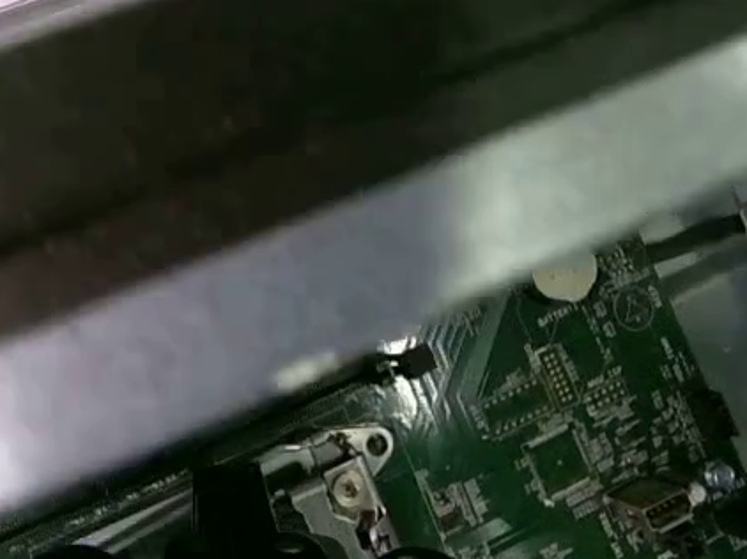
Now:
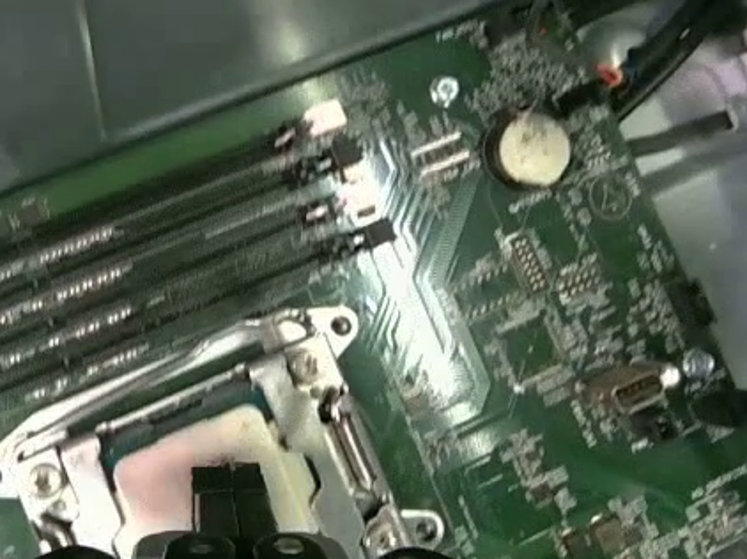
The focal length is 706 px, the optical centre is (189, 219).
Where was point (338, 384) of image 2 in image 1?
[376, 507]
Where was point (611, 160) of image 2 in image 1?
[634, 271]
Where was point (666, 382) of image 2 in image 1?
[693, 501]
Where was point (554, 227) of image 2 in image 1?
[581, 340]
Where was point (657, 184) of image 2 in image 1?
[673, 288]
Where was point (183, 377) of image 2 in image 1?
hidden
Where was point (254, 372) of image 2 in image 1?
[295, 497]
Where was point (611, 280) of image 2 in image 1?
[635, 392]
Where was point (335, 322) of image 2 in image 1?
[371, 440]
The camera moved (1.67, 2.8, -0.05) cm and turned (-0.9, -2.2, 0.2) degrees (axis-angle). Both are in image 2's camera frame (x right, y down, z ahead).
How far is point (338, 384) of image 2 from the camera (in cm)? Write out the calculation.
In image 1: (376, 507)
Lens distortion: small
Corrected for the turn = (376, 507) rotated by (0.9, 2.2, -0.2) degrees = (405, 497)
Disparity in y = 497 - 384 = 113 px
Pixels from centre = 497 - 219 = 278 px
Depth = (focal length * move down - pixels from centre * move ahead) / disparity = (706 * 2.8 - 278 * (-0.05)) / 113 = (1976.8 - (-13.9)) / 113 = 1990.7 / 113 = 17.6 cm
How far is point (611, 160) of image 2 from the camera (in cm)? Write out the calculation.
In image 1: (634, 271)
Lens distortion: small
Corrected for the turn = (634, 271) rotated by (0.9, 2.2, -0.2) degrees = (673, 259)
Disparity in y = 259 - 160 = 99 px
Pixels from centre = 259 - 219 = 40 px
Depth = (focal length * move down - pixels from centre * move ahead) / disparity = (706 * 2.8 - 40 * (-0.05)) / 99 = (1976.8 - (-2)) / 99 = 1978.8 / 99 = 20.0 cm
